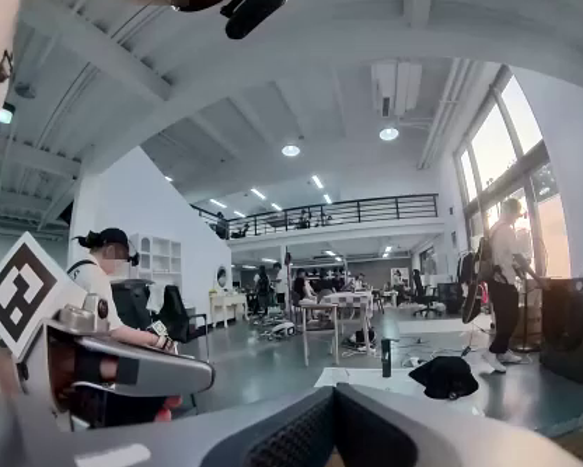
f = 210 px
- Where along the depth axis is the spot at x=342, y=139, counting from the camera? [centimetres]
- Maybe 682.5 cm.
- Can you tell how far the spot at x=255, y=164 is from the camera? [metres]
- Maybe 7.869 m.
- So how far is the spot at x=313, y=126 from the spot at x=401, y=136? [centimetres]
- Roughly 276.7 cm in a straight line.
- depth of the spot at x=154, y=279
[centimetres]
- 356.3 cm, roughly.
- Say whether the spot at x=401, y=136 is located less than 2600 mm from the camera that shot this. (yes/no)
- No
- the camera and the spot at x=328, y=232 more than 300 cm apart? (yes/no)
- Yes
